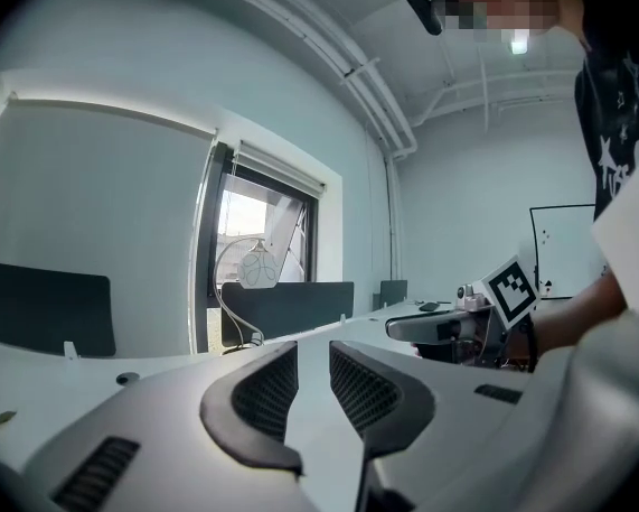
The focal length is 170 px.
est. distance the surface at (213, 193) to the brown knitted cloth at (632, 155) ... Not in the image.
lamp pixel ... (259, 269)
